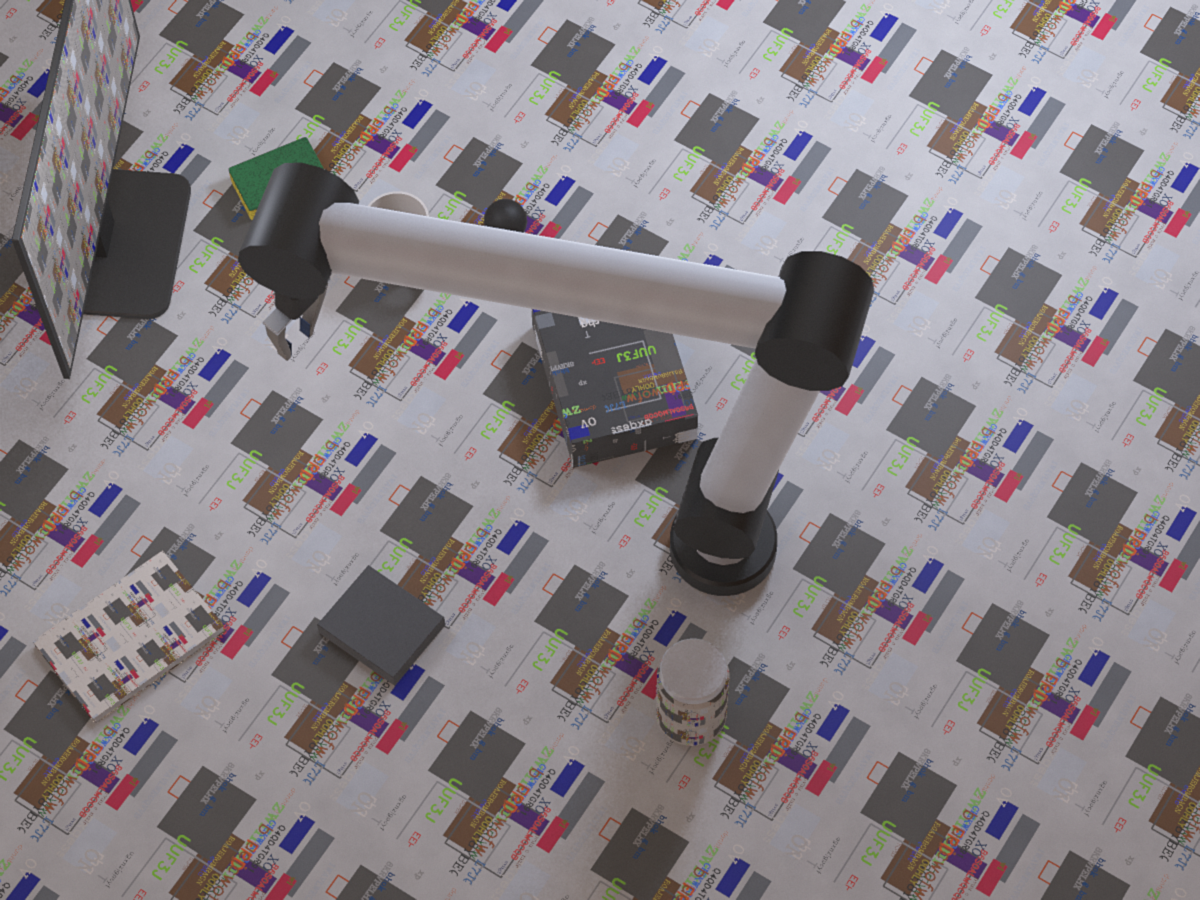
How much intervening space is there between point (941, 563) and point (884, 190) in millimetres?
543

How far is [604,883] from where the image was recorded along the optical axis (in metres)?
3.182

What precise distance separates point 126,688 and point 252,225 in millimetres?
661

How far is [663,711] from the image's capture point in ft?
10.517

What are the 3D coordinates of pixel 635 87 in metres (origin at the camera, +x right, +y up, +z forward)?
(0.048, 0.486, 3.701)

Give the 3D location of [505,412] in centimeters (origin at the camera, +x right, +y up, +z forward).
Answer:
(-11.9, 4.7, 347.2)

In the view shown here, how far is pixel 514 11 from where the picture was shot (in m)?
3.762

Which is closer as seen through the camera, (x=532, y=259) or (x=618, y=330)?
(x=532, y=259)

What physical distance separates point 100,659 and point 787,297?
1.012 meters

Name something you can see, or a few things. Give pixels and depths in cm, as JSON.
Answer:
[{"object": "ball", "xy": [506, 216], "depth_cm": 354.3}, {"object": "monitor", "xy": [88, 204], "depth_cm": 341.2}]

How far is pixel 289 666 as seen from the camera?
3.313 meters

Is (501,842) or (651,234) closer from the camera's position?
(501,842)

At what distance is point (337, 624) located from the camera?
3.310 metres

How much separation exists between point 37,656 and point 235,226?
2.106 feet

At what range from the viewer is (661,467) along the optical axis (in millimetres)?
3433

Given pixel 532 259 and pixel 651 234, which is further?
pixel 651 234

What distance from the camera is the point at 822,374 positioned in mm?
2828

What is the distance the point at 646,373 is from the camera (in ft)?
11.226
